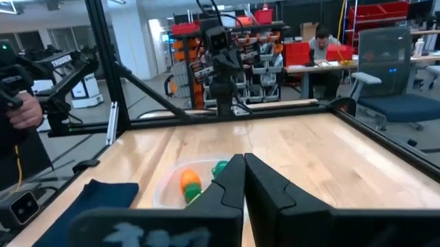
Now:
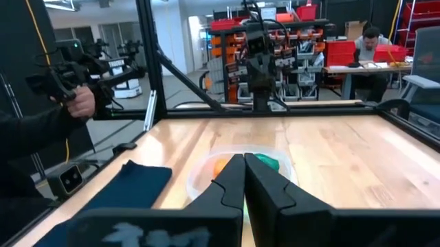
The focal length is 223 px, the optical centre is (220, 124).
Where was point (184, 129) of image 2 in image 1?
[150, 140]
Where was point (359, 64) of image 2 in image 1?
[314, 63]
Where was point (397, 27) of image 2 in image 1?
[344, 27]
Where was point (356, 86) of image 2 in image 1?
[313, 83]
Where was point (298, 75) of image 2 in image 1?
[260, 75]
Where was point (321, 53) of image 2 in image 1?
[280, 55]
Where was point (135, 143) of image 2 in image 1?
[98, 159]
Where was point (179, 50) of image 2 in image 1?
[140, 54]
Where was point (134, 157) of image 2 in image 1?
[97, 175]
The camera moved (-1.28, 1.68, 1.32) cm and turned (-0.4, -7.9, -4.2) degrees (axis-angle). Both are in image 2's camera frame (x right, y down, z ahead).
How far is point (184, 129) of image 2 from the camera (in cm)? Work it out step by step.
In image 1: (150, 140)
Lens distortion: small
Without the rotation = (150, 140) rotated by (0.4, 7.9, 4.2) degrees = (182, 134)
Parallax in y = 134 − 129 = 5 px, too small to triangulate
Depth ≈ 73.9 cm
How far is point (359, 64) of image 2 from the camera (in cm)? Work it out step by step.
In image 1: (314, 63)
Lens distortion: small
Without the rotation = (314, 63) rotated by (0.4, 7.9, 4.2) degrees = (358, 66)
Parallax in y = 66 − 64 = 2 px, too small to triangulate
Depth ≈ 253.1 cm
